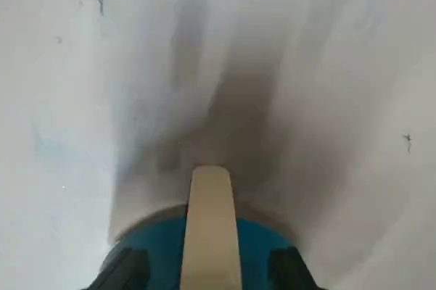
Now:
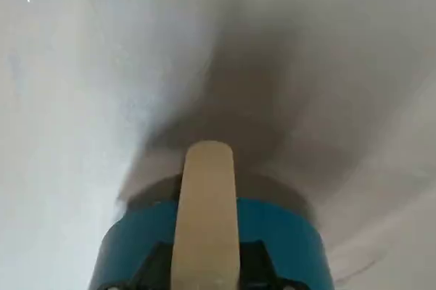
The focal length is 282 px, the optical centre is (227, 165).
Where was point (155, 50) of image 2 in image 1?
[144, 201]
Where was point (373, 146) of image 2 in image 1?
[312, 234]
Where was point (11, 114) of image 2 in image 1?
[49, 248]
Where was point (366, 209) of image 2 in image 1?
[325, 275]
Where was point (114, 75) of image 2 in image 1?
[119, 218]
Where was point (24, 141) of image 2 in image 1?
[56, 263]
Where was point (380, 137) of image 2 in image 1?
[315, 228]
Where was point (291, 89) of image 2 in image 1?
[241, 210]
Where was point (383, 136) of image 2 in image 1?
[317, 227]
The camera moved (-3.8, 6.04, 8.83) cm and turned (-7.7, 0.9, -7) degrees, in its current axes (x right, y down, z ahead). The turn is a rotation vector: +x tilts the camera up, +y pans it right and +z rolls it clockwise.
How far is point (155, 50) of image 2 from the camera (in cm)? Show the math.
Same point in image 1: (144, 201)
Lens distortion: small
With the camera's turn undone = (144, 201) rotated by (7.7, -0.9, 7) degrees = (138, 152)
Parallax in y = 152 - 50 = 102 px
Pixels from centre = 152 - 165 = -13 px
Depth = (focal length * move down - pixels from centre * move ahead) / parallax = (282 * 6.04 - (-13) * 8.83) / 102 = (1703.28 - (-114.79)) / 102 = 1818.07 / 102 = 17.8 cm
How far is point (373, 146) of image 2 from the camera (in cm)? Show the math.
Same point in image 1: (312, 234)
Lens distortion: small
With the camera's turn undone = (312, 234) rotated by (7.7, -0.9, 7) degrees = (299, 204)
Parallax in x = 299 - 373 = -74 px
Pixels from centre = 299 - 227 = 72 px
Depth = (focal length * move right - pixels from centre * move ahead) / parallax = (282 * (-3.8) - 72 * 8.83) / (-74) = (-1071.6 - 635.76) / (-74) = -1707.36 / (-74) = 23.1 cm
